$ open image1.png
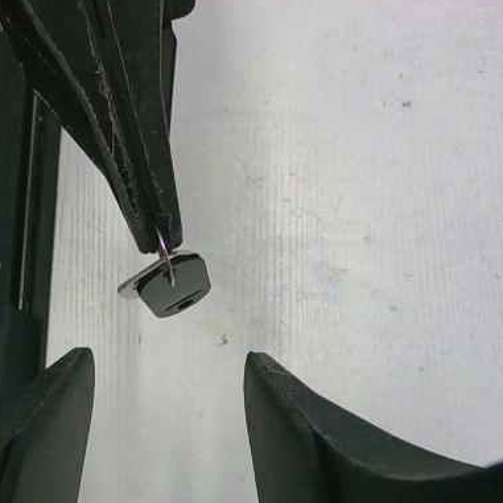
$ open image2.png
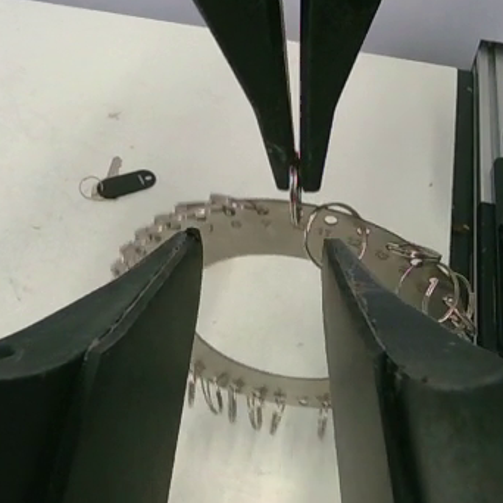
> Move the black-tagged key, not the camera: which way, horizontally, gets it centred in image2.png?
right
